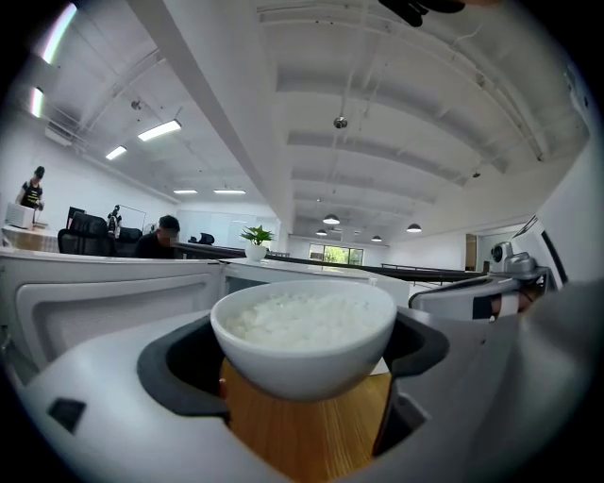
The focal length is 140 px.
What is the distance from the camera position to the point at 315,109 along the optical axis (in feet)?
6.84

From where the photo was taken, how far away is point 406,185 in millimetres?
3704

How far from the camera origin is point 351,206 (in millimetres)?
5043

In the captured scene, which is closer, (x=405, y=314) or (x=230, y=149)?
(x=405, y=314)

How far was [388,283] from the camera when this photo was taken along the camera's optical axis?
0.27m

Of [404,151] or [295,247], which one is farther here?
[295,247]

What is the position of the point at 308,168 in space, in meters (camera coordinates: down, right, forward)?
(-2.100, 0.141, 3.797)

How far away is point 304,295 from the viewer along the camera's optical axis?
0.348ft

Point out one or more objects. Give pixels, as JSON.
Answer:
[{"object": "bowl", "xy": [304, 350]}]

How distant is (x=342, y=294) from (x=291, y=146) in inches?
147.03

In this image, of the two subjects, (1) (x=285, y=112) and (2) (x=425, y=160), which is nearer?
(1) (x=285, y=112)

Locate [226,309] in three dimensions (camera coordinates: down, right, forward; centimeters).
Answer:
(4.5, -5.0, 8.2)

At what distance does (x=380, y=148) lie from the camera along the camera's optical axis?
278.0 centimetres

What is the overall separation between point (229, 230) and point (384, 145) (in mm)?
5120

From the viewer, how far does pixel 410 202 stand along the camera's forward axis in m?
4.33

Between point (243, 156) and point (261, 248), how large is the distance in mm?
1681

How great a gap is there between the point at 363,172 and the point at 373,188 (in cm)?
68.9

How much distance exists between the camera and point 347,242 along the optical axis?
599.6cm
